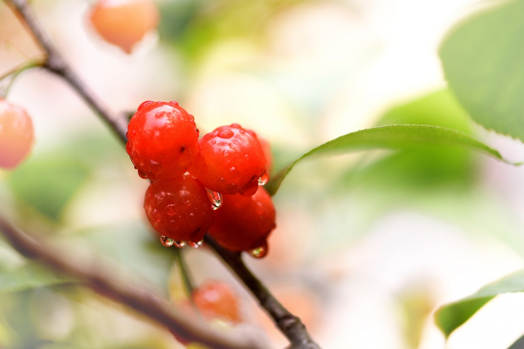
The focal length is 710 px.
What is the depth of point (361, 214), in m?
0.181
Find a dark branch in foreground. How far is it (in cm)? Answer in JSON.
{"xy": [266, 299], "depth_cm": 10.2}
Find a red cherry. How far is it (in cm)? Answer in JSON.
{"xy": [161, 140], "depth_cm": 9.3}
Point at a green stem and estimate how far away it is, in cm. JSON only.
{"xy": [184, 274], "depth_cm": 13.0}
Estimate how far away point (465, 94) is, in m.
0.119
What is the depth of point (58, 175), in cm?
17.9
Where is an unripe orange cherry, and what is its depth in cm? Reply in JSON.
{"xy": [217, 301], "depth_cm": 13.5}
